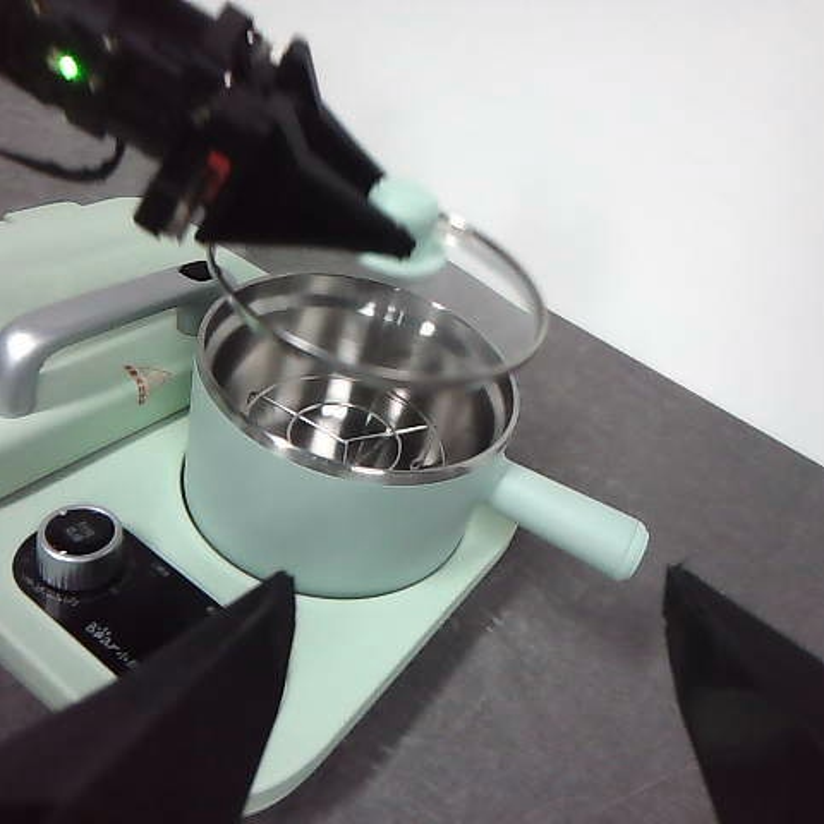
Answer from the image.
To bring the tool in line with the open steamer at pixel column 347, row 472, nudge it left.
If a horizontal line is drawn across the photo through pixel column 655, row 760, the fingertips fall above it.
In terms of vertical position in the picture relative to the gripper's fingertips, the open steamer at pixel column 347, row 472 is further up.
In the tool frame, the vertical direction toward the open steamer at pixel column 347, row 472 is down.
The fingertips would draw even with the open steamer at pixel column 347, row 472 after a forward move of 18.3 cm.
